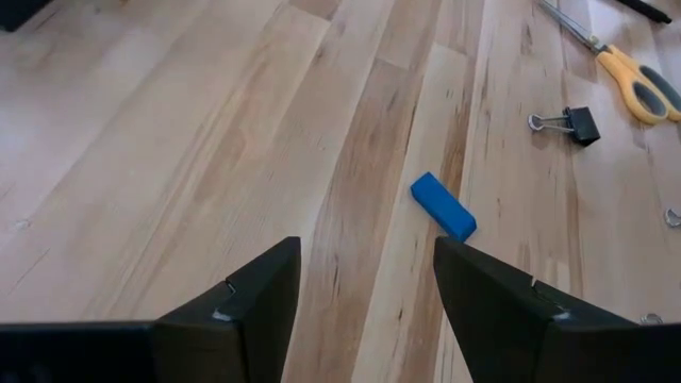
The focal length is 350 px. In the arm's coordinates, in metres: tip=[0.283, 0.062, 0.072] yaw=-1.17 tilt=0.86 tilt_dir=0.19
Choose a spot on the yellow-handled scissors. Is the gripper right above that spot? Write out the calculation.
Yellow-handled scissors: at (651, 96)
Where the gripper would land: (320, 307)
Gap right in the picture ≈ 0.333 m
Gap up in the picture ≈ 0.217 m
Picture right, in the arm's axes = (cos(yaw), sin(yaw)) = (cos(-1.17), sin(-1.17)) = (0.390, -0.921)
Picture up, in the arm's axes = (-sin(yaw), cos(yaw)) = (0.921, 0.390)
Move = gap right × picture right + gap up × picture up = 0.333 × (0.390, -0.921) + 0.217 × (0.921, 0.390) = (0.330, -0.222) m
Goal = tip + move = (0.283, 0.062) + (0.330, -0.222) = (0.613, -0.160) m
Length of the move = √(0.330² + (-0.222)²) = 0.398 m
Lined up (within 0.02 m)? 0.398 ≥ 0.02, so no
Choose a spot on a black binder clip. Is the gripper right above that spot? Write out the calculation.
Black binder clip: at (578, 118)
Where the gripper would land: (320, 307)
Gap right in the picture ≈ 0.219 m
Gap up in the picture ≈ 0.163 m
Picture right, in the arm's axes = (cos(yaw), sin(yaw)) = (cos(-1.17), sin(-1.17)) = (0.390, -0.921)
Picture up, in the arm's axes = (-sin(yaw), cos(yaw)) = (0.921, 0.390)
Move = gap right × picture right + gap up × picture up = 0.219 × (0.390, -0.921) + 0.163 × (0.921, 0.390) = (0.236, -0.138) m
Goal = tip + move = (0.283, 0.062) + (0.236, -0.138) = (0.519, -0.076) m
Length of the move = √(0.236² + (-0.138)²) = 0.273 m
Lined up (within 0.02 m)? 0.273 ≥ 0.02, so no
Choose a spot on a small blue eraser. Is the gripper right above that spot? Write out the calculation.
Small blue eraser: at (452, 217)
Where the gripper would land: (320, 307)
Gap right in the picture ≈ 0.086 m
Gap up in the picture ≈ 0.060 m
Picture right, in the arm's axes = (cos(yaw), sin(yaw)) = (cos(-1.17), sin(-1.17)) = (0.390, -0.921)
Picture up, in the arm's axes = (-sin(yaw), cos(yaw)) = (0.921, 0.390)
Move = gap right × picture right + gap up × picture up = 0.086 × (0.390, -0.921) + 0.060 × (0.921, 0.390) = (0.089, -0.056) m
Goal = tip + move = (0.283, 0.062) + (0.089, -0.056) = (0.372, 0.006) m
Length of the move = √(0.089² + (-0.056)²) = 0.105 m
Lined up (within 0.02 m)? 0.105 ≥ 0.02, so no
